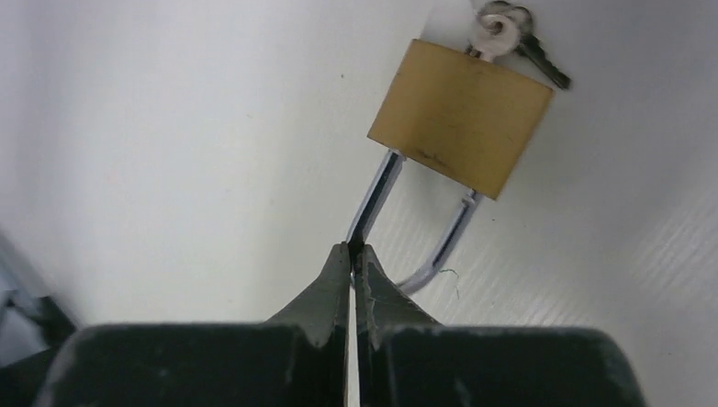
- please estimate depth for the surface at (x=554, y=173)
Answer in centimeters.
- 17.4 centimeters.
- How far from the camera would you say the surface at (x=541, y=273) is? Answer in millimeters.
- 183 millimeters.
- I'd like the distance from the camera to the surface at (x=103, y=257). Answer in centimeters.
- 40.2 centimeters.
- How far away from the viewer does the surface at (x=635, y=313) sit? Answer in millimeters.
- 166 millimeters.
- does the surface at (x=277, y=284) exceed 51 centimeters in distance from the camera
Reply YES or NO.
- NO.
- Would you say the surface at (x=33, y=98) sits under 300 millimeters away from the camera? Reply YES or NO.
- NO.
